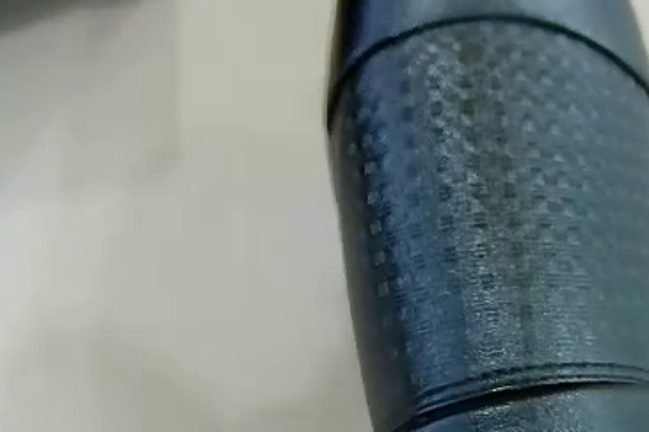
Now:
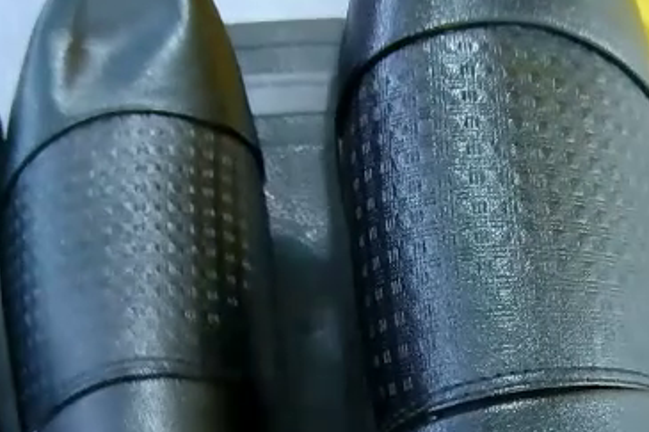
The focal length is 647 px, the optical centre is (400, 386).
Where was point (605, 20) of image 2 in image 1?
moved
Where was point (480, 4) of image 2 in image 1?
moved
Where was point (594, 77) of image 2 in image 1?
moved
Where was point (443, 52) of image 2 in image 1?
moved
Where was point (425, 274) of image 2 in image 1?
moved
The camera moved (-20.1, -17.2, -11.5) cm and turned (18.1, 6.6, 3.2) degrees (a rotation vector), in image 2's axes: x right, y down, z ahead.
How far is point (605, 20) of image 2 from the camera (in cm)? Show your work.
Match in image 1: it moved, so can't triangulate
Depth by eye ≈ 10.8 cm
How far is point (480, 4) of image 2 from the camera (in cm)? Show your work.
Match in image 1: it moved, so can't triangulate
Depth by eye ≈ 10.2 cm
